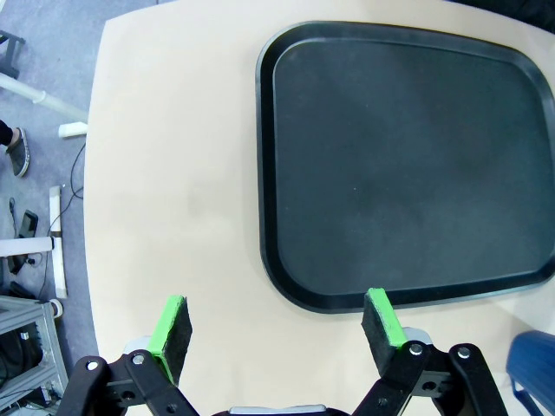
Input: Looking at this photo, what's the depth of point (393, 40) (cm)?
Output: roughly 26.5 centimetres
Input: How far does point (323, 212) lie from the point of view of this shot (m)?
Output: roughly 0.266 metres
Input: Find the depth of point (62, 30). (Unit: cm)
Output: roughly 119.3 centimetres
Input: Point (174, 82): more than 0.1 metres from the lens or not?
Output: yes
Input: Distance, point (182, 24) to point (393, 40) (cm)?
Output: roughly 21.8 centimetres
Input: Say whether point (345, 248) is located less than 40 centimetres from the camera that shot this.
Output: yes
